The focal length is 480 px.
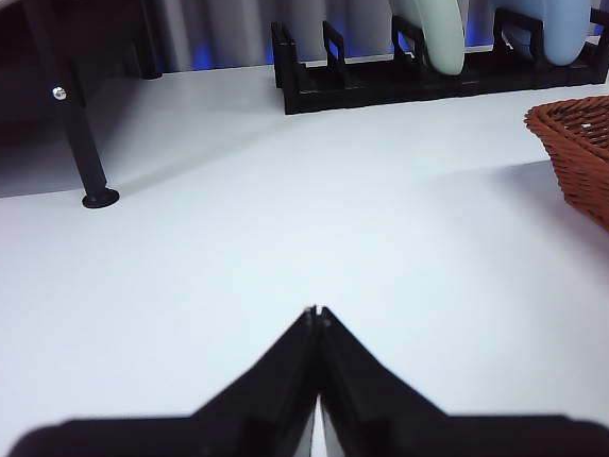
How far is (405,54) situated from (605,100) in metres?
0.31

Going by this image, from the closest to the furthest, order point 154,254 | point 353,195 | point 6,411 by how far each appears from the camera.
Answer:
1. point 6,411
2. point 154,254
3. point 353,195

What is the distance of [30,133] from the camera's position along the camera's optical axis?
0.55 metres

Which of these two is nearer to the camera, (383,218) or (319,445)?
(319,445)

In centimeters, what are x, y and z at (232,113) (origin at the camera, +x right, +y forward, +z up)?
(-8.6, 57.4, 13.7)

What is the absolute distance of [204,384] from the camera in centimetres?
24.9

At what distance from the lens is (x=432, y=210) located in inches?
14.73

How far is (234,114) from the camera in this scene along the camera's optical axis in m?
0.57

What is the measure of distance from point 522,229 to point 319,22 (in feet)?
1.70

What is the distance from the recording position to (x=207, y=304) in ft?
0.98

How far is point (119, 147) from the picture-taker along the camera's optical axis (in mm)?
505

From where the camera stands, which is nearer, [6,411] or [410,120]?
[6,411]

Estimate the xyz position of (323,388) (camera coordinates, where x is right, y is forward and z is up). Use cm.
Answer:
(0.4, 10.7, -3.6)

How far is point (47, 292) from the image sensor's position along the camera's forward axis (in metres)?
0.32

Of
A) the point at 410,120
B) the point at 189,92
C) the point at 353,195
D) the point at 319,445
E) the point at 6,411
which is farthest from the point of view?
the point at 189,92

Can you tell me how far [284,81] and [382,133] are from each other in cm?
13.1

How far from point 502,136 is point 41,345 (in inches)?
17.03

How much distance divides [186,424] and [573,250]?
13.03 inches

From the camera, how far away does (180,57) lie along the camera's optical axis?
722mm

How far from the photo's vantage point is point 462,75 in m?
0.58

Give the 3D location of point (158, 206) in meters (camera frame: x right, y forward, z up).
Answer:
(-0.119, 0.400, 0.018)

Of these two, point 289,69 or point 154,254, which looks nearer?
point 154,254

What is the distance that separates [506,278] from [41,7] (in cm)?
34.5
